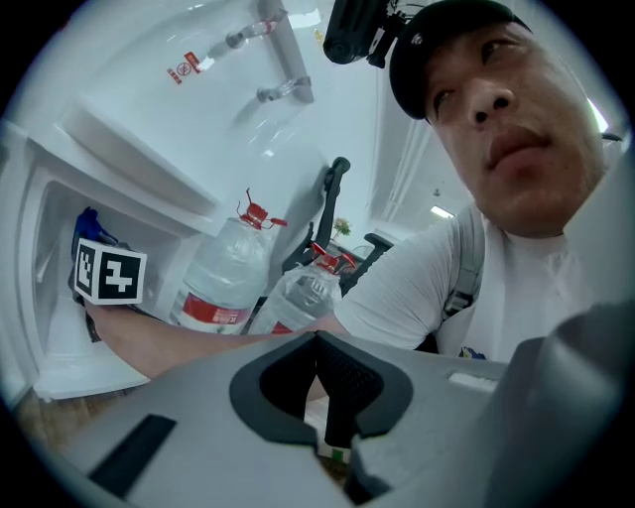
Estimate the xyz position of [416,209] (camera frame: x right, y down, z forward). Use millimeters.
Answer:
(2380, -1079, 3167)

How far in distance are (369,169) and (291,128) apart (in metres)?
2.10

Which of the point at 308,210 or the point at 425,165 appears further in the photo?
the point at 425,165

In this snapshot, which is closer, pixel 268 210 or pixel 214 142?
pixel 214 142

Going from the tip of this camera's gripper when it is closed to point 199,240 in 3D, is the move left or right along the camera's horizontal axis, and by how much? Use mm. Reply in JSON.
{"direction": "left", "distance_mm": 226}

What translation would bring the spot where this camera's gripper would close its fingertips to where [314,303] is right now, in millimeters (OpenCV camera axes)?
(-19, 95, 331)

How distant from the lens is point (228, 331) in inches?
13.55

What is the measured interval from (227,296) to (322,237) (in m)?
0.53

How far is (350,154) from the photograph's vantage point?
47.64 inches

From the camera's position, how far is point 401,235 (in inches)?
156.04

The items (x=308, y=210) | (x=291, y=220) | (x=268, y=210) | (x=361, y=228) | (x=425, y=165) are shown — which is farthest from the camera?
(x=361, y=228)

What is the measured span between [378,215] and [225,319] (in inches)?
172.65

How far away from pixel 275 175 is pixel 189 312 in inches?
25.15

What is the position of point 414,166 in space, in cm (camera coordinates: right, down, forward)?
(162.5, -149.0, 205.5)

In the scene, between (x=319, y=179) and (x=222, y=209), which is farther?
(x=319, y=179)

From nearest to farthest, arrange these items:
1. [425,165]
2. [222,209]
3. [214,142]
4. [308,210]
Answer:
[214,142] → [222,209] → [308,210] → [425,165]

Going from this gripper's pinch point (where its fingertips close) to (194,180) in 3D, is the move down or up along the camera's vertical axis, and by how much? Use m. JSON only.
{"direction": "up", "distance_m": 0.162}

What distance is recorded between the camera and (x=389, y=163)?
2.31 meters

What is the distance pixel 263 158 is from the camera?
0.807ft

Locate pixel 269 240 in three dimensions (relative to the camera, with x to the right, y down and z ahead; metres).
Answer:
(-0.141, -0.040, 0.422)

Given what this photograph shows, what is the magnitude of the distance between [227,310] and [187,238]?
20.1cm

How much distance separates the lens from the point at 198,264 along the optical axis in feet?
0.91

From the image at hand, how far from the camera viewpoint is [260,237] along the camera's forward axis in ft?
1.28

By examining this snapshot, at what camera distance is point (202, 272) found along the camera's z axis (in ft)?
0.93

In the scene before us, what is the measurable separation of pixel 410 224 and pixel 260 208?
14.626 ft

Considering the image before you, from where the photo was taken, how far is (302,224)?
1077mm

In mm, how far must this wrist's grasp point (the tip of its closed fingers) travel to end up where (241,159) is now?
278
